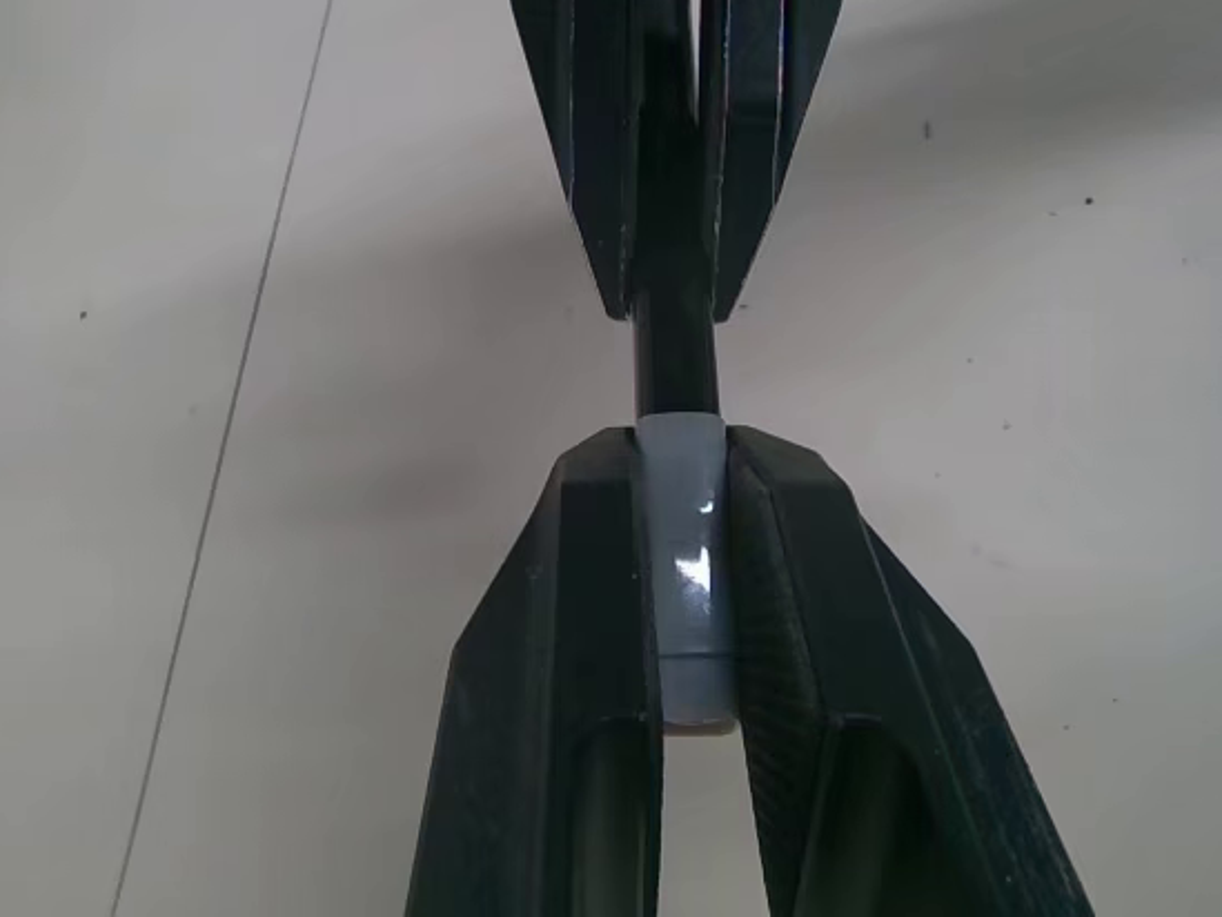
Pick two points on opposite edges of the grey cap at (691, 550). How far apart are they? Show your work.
Physical size ≈ 3.2 cm
Opposite edges: (678, 412), (708, 731)
Size in pixels = √((708 - 678)² + (731 - 412)²) = 320 px
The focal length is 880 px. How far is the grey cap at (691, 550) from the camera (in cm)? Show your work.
Distance from the camera = focal length × physical size / size in pixels = 880 × 3.2 / 320 = 8.8 cm
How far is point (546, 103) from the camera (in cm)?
10.0
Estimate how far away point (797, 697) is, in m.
0.06
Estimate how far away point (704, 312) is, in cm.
10.3
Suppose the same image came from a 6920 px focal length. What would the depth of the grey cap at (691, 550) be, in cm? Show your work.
Distance from the camera = focal length × physical size / size in pixels = 6920 × 3.2 / 320 = 69.2 cm
